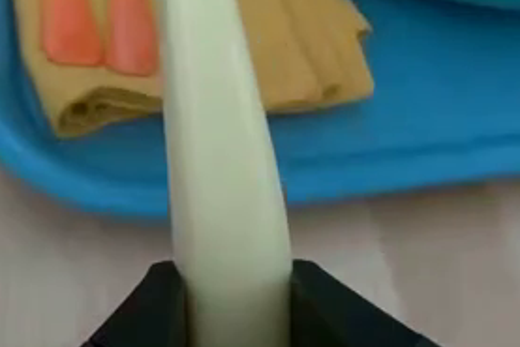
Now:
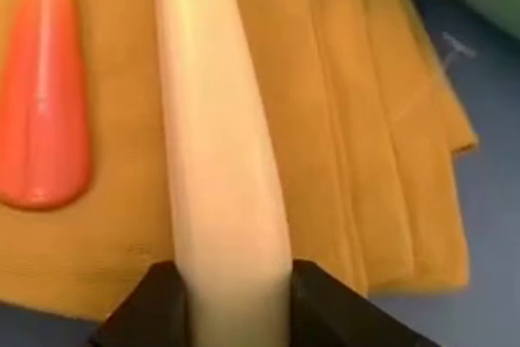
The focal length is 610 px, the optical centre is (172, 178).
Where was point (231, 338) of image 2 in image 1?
moved
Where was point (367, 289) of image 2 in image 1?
[321, 95]
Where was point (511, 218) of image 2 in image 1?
[399, 72]
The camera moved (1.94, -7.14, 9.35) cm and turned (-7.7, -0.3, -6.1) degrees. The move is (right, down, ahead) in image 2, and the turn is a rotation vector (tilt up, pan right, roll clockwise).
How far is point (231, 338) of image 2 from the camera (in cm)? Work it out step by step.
In image 1: it moved, so can't triangulate
Depth ≈ 9.9 cm
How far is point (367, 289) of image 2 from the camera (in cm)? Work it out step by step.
In image 1: (321, 95)
Lens distortion: small
Corrected for the turn = (321, 95) rotated by (7.7, 0.3, 6.1) degrees = (341, 27)
Shift in y = 27 − 289 = -262 px
Pixels from centre = 27 − 178 = -151 px
Depth = (focal length × move down − pixels from centre × move ahead) / shift = (610 × (-7.14) − (-151) × 9.35) / (-262) = (-4355.4 − (-1411.85)) / (-262) = -2943.55 / (-262) = 11.2 cm
